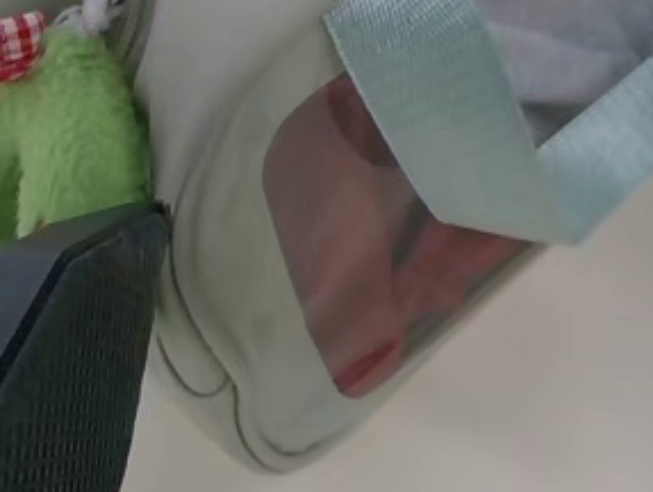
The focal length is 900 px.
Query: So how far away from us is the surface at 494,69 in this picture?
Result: around 13.3cm
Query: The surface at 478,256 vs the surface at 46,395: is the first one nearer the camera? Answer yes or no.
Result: no
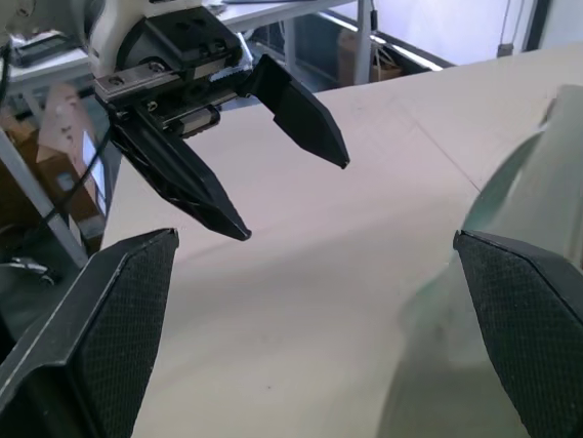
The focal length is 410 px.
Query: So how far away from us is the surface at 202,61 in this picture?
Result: around 17.8cm
